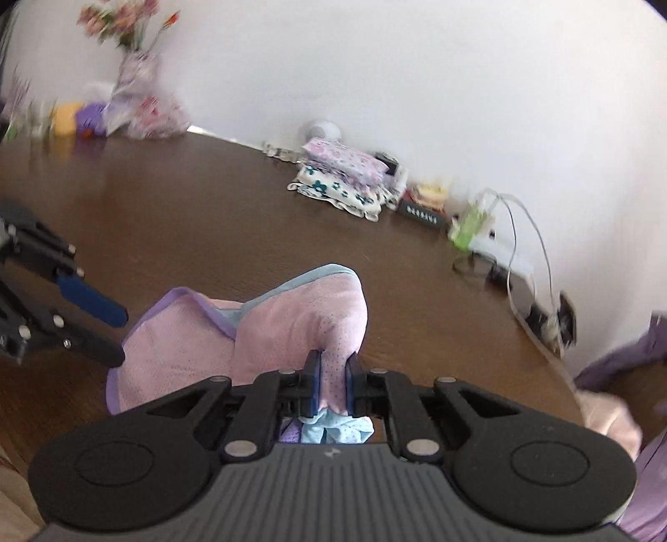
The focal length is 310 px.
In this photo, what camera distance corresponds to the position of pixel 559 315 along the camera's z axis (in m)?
0.409

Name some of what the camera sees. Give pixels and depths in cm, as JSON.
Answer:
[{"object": "pink garment", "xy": [283, 325], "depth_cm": 17.4}]

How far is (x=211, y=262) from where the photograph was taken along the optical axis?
1.013 ft

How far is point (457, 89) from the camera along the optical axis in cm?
56.8

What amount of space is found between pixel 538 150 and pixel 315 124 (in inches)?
20.90

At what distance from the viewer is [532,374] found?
1.055ft

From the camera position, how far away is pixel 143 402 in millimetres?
163

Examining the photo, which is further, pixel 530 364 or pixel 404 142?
pixel 404 142

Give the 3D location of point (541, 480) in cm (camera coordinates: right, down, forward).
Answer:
(3.8, 3.6, 3.8)

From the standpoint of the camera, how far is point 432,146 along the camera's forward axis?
2.135 feet

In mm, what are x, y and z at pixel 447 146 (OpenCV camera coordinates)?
(262, -316, 641)

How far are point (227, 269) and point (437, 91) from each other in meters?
0.610

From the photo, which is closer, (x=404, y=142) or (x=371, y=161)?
(x=371, y=161)

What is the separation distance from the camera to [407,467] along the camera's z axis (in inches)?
1.99

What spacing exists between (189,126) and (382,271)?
757 millimetres

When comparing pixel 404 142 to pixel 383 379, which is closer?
pixel 383 379

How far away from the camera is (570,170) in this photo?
0.559m

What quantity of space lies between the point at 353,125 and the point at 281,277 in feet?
1.708
